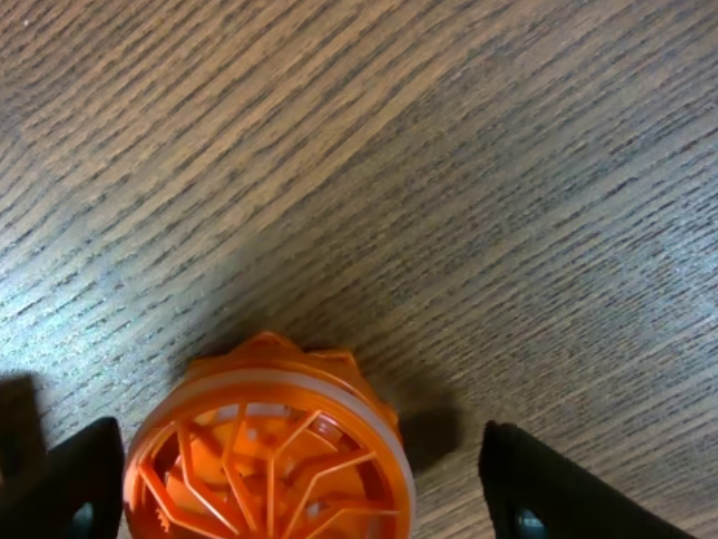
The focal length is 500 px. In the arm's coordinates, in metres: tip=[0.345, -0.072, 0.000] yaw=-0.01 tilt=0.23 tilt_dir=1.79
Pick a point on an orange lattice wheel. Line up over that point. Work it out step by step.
Orange lattice wheel: at (266, 459)
Where the gripper would land: (313, 443)
Offset right in the picture ≈ -0.007 m
Offset up in the picture ≈ 0.004 m
Picture right, in the arm's axes = (cos(yaw), sin(yaw)) = (cos(-0.01), sin(-0.01)) = (1.000, -0.010)
Picture up, in the arm's axes = (-sin(yaw), cos(yaw)) = (0.010, 1.000)
Move = offset right × picture right + offset up × picture up = -0.007 × (1.000, -0.010) + 0.004 × (0.010, 1.000) = (-0.007, 0.004) m
New position = tip + move = (0.345, -0.072) + (-0.007, 0.004) = (0.338, -0.068) m
Length of the move = √((-0.007)² + 0.004²) = 0.008 m
Lined up to begin with (within 0.02 m)? 0.008 < 0.02, so yes
